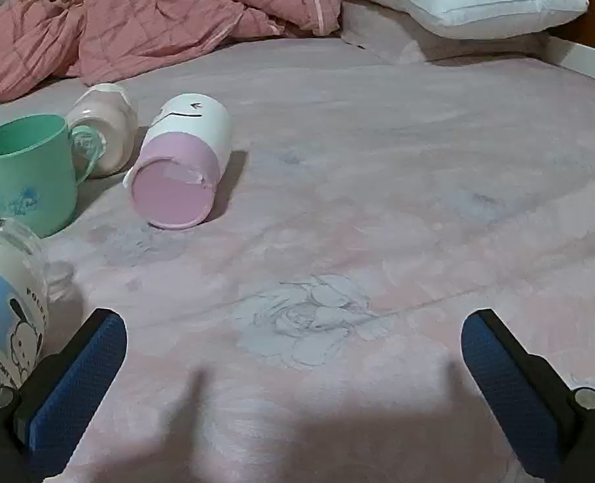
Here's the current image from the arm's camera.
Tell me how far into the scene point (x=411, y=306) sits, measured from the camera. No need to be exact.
Roughly 197 mm
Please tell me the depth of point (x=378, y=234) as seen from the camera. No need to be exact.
Roughly 255 mm
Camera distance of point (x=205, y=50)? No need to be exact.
Roughly 879 mm
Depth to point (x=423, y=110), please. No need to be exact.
Roughly 474 mm
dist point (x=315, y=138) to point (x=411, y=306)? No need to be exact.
Roughly 258 mm
